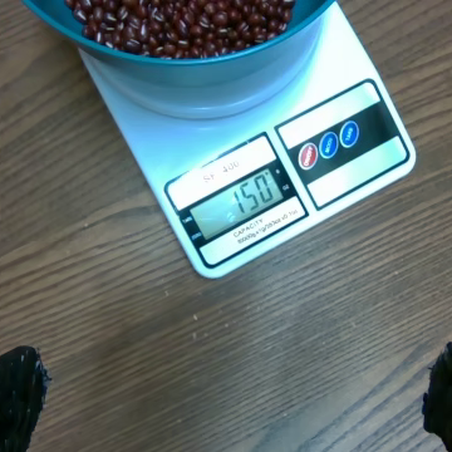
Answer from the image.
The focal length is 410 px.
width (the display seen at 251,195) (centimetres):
2.0
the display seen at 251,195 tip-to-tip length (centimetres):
5.1
